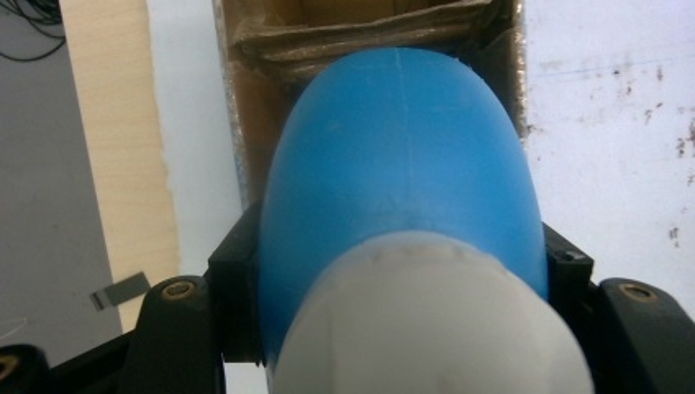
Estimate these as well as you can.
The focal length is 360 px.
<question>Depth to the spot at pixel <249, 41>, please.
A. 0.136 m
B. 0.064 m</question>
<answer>A</answer>
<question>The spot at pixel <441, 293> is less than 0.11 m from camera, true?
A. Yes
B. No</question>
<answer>A</answer>
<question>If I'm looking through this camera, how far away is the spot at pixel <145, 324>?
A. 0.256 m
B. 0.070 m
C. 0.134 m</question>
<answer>B</answer>
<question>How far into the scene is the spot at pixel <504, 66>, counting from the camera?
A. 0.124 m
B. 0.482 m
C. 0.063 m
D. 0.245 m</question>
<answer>A</answer>
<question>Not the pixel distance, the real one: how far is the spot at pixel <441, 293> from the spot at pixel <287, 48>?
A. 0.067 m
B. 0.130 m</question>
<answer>B</answer>
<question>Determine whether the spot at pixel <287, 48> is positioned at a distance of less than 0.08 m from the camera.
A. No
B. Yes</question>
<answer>A</answer>
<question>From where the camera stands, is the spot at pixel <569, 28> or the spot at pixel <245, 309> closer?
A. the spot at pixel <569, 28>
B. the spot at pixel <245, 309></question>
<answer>B</answer>
